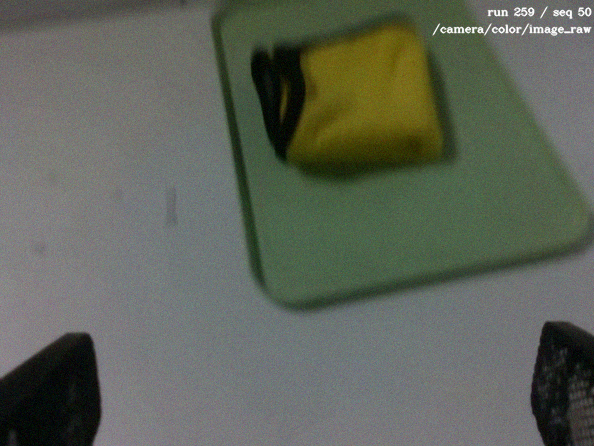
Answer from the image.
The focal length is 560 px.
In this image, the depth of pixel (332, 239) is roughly 18 in.
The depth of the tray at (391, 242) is 18 in.
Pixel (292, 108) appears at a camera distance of 19 in.
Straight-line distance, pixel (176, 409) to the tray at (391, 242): 8 in.
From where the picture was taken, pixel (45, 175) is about 20 in away.
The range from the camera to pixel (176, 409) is 15 in.
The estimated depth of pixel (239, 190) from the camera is 20 in.
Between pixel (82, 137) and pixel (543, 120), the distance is 17 in.
